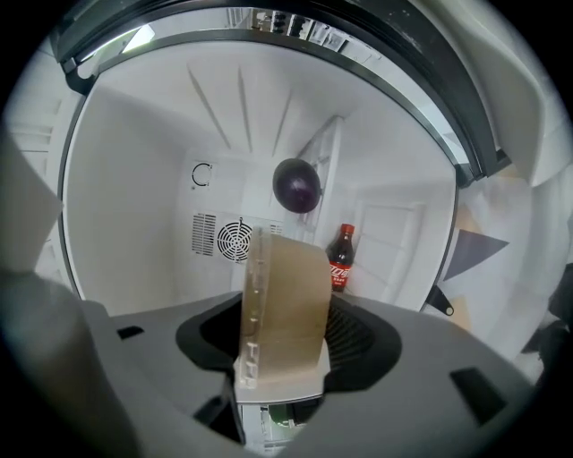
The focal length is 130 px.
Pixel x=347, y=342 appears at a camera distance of 6cm.
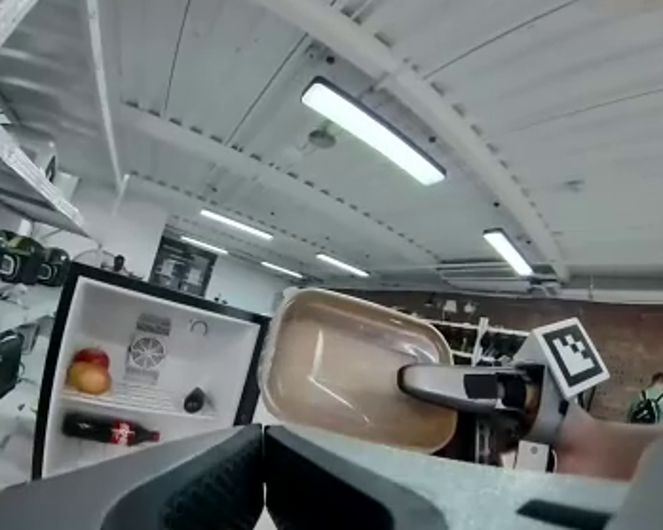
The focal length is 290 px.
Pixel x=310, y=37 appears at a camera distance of 154cm.
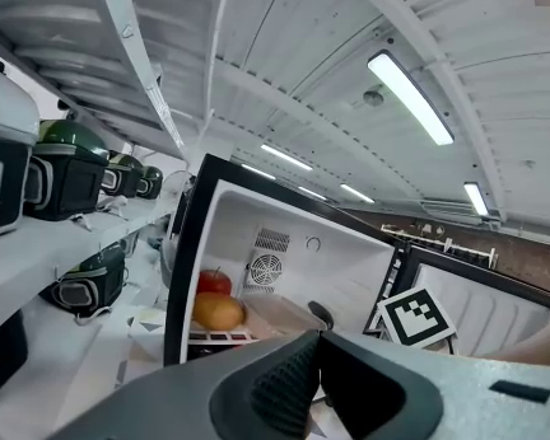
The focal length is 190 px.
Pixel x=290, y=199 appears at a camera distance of 25cm.
